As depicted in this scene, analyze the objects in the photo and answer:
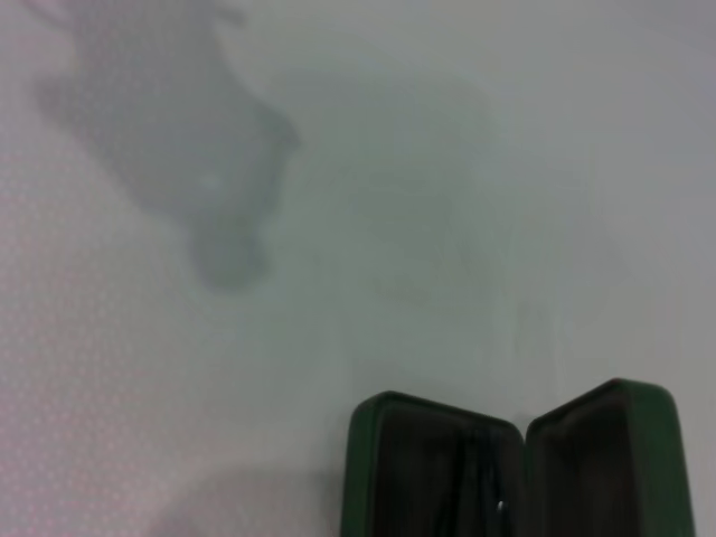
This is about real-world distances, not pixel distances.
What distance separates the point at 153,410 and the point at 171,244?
0.050 m

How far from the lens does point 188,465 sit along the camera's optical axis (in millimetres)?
189

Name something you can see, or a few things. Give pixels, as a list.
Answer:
- open case (425, 471)
- black glasses (483, 492)

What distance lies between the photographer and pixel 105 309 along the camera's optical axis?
19.2 cm

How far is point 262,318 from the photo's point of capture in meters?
0.215

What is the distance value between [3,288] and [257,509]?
92 millimetres

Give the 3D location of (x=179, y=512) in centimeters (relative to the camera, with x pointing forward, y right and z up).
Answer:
(18.3, -5.0, -6.5)

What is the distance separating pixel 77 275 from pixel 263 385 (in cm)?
6.2

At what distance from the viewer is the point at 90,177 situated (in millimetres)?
202

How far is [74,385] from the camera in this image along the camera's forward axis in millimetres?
182

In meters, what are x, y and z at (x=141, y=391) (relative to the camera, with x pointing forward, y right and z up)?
(0.189, -0.062, -0.034)

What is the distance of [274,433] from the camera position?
204 mm

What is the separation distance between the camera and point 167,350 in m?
0.196

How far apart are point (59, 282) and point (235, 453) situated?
2.70 inches

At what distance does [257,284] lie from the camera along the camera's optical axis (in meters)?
0.218
